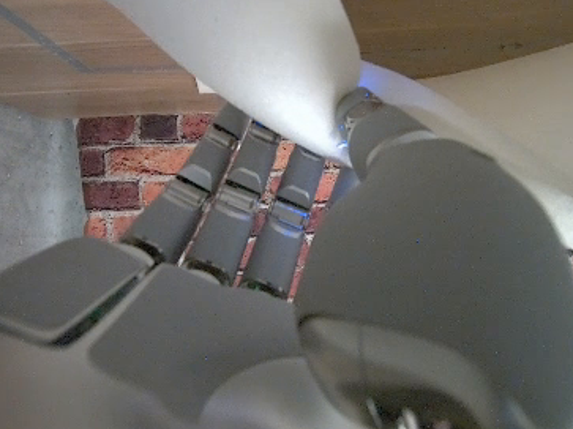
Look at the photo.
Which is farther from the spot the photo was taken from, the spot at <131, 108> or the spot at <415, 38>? The spot at <131, 108>.
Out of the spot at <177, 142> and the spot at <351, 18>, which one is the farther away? The spot at <177, 142>.
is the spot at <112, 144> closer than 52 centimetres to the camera Nope.
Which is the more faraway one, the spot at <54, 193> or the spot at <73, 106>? The spot at <54, 193>.
